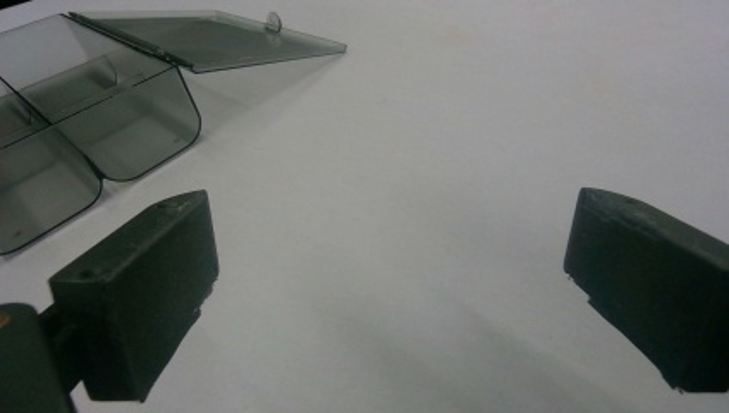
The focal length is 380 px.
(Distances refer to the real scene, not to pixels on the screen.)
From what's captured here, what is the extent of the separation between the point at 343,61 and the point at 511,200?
17.2 cm

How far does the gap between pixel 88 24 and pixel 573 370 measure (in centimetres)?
33.6

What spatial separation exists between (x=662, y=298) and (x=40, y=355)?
9.9 cm

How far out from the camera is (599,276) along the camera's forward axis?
7.9 centimetres

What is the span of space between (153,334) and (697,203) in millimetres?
193

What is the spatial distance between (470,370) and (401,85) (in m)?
0.18

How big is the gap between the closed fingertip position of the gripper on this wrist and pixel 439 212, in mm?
55

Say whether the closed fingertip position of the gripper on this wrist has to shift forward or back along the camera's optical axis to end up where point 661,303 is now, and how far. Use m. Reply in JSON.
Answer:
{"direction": "back", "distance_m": 0.045}

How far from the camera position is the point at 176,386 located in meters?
0.12

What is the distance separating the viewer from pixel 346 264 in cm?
14.8

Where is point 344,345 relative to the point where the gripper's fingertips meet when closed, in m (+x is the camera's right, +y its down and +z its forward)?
(-0.015, 0.040, 0.013)

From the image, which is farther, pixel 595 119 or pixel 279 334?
pixel 595 119

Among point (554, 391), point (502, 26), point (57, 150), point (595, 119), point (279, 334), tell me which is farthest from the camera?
point (502, 26)

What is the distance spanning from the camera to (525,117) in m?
0.20

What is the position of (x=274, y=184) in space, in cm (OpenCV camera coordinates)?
(-4.5, -1.1, 18.6)

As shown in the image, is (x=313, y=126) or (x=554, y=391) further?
(x=313, y=126)

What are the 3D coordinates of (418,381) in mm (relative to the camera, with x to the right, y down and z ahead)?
(17, 54, 115)

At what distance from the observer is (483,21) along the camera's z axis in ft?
0.97

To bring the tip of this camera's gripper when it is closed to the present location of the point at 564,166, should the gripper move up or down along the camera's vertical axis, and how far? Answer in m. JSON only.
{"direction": "up", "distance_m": 0.025}

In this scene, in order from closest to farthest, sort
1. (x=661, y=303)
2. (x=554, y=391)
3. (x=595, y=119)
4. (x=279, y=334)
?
(x=661, y=303) < (x=554, y=391) < (x=279, y=334) < (x=595, y=119)

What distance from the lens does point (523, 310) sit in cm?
12.7

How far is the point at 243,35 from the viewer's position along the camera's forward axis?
1.042 ft

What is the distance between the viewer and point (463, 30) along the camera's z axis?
11.37 inches

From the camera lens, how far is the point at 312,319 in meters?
0.13

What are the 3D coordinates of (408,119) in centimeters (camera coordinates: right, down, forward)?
(2.5, -4.9, 21.3)

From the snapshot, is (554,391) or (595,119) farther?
(595,119)

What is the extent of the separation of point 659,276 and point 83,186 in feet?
0.80
